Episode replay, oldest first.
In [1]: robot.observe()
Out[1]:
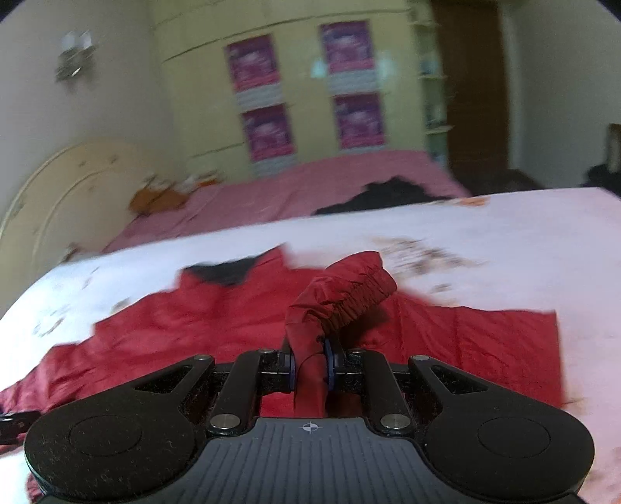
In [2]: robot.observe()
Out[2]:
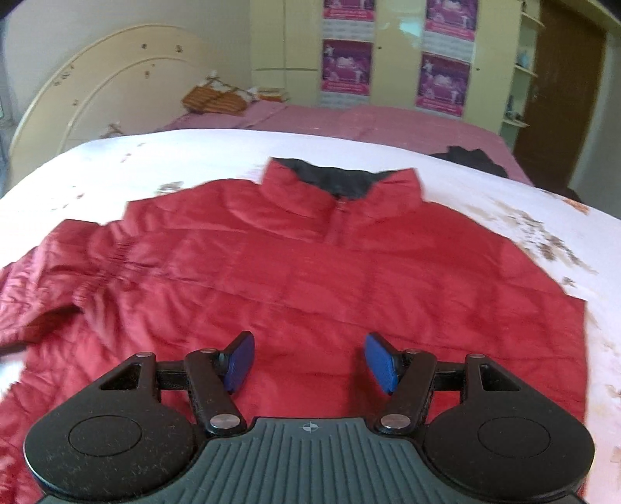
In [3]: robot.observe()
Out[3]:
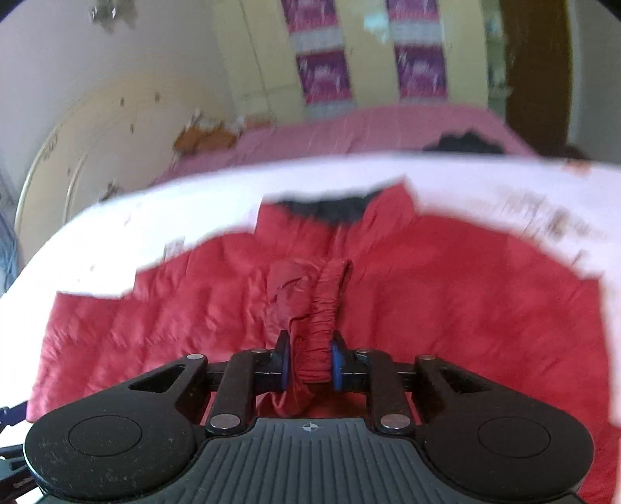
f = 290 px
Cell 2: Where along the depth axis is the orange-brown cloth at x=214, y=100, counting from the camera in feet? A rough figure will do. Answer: 5
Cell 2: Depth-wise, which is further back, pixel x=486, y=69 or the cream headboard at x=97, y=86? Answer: pixel x=486, y=69
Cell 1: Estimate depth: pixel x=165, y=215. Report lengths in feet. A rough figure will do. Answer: 5
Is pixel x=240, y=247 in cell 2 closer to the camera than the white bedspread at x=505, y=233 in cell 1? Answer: yes
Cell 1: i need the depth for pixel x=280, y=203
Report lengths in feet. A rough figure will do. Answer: 4
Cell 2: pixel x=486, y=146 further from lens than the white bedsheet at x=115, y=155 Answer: yes
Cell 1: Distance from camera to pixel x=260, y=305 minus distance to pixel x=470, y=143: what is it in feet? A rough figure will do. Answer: -7
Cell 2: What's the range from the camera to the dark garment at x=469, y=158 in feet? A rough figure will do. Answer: 3
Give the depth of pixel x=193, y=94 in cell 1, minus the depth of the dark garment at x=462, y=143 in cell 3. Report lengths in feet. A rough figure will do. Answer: 4
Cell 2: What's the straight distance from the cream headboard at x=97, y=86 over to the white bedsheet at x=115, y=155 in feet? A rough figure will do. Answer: 3
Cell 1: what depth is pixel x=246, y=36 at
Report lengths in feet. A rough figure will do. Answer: 5
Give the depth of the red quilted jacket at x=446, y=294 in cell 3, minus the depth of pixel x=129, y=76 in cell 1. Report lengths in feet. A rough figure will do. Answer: -4
